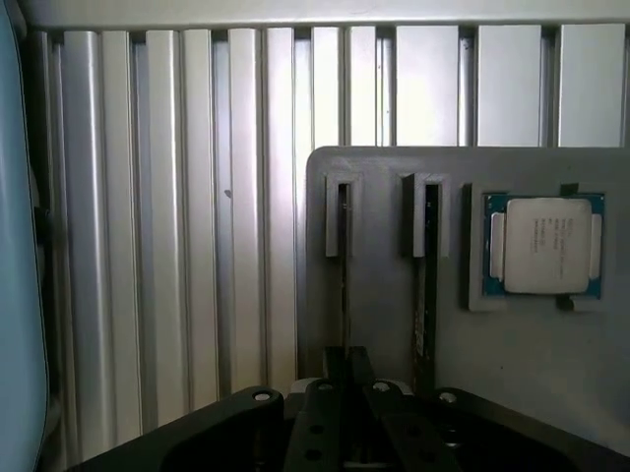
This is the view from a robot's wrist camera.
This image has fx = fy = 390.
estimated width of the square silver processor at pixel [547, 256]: 3.8 cm
